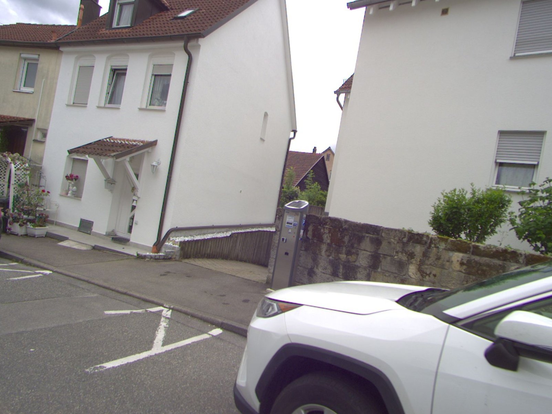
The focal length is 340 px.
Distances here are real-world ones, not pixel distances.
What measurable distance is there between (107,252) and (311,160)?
965 inches

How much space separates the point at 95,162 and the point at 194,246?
4.12 m

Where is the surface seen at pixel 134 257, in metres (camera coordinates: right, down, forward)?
(-3.43, 1.18, 8.27)

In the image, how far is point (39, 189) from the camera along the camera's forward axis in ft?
38.3

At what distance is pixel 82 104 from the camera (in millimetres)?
11500

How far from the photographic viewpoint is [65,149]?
11.5 meters

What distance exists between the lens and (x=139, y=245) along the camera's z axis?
968 centimetres

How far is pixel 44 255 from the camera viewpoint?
7506 millimetres

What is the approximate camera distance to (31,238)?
9366 millimetres

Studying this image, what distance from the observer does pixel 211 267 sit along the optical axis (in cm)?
857

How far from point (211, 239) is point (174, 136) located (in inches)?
118

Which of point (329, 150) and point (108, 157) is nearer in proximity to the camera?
point (108, 157)

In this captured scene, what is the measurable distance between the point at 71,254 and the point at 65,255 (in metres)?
0.37

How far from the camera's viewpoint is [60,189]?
37.4 ft

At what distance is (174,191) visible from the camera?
30.7 ft

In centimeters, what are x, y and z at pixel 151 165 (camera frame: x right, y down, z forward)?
(-344, -111, 952)

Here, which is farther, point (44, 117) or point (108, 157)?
point (44, 117)

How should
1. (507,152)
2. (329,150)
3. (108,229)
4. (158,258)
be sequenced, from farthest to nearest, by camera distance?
(329,150) > (108,229) > (158,258) > (507,152)

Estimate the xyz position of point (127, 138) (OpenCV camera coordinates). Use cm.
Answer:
(-442, -196, 1027)

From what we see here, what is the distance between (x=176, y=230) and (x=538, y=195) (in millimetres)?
8111

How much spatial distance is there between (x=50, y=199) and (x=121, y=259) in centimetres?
552

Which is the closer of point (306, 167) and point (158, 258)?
point (158, 258)

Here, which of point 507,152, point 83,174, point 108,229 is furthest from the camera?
point 83,174
